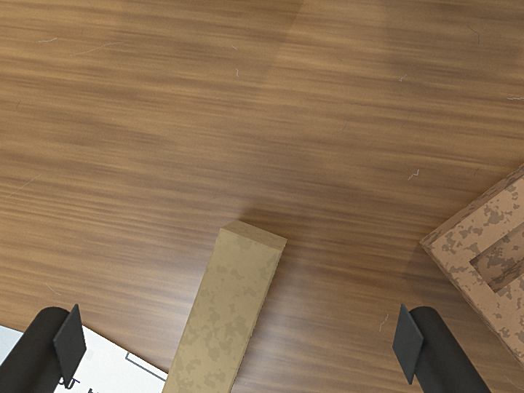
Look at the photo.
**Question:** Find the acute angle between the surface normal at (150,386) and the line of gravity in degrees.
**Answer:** 0 degrees

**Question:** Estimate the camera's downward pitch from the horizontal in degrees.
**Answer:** 83 degrees

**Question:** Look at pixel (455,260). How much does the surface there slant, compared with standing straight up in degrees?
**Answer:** 90 degrees

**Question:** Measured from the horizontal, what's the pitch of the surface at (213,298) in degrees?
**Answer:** 0 degrees

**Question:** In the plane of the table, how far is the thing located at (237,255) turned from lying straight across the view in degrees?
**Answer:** 70 degrees

